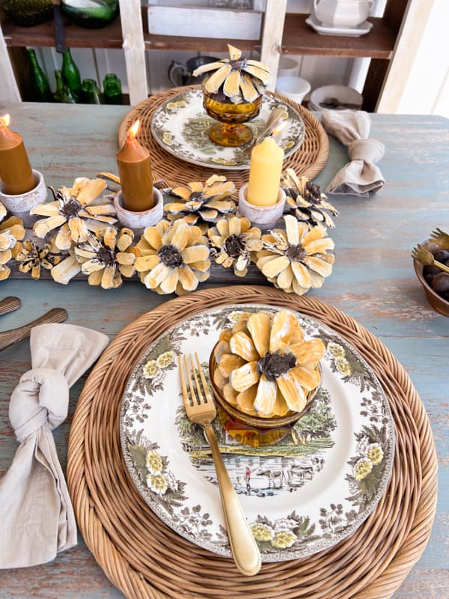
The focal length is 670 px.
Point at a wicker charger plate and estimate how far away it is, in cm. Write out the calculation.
Location: (194, 172)
Opposite edges: (118, 141), (328, 151)
Apparent span = √((328 - 118)² + (151 - 141)²) = 210 px
Physical span ≈ 33.0 cm
Distance from the camera = focal length · physical span / apparent span = 670 · 33.0 / 210 = 105.3 cm
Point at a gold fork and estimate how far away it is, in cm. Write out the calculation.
Location: (226, 488)
Opposite edges: (184, 356), (253, 575)
Apparent span = √((253 - 184)² + (575 - 356)²) = 230 px
Physical span ≈ 20.6 cm
Distance from the camera = focal length · physical span / apparent span = 670 · 20.6 / 230 = 60.0 cm
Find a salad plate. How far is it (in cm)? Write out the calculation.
Location: (263, 477)
Opposite edges: (120, 423), (389, 472)
Apparent span = √((389 - 120)² + (472 - 423)²) = 273 px
Physical span ≈ 26.7 cm
Distance from the camera = focal length · physical span / apparent span = 670 · 26.7 / 273 = 65.5 cm
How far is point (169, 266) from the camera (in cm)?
80.1
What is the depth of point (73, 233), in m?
0.796
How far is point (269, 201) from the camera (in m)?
0.840
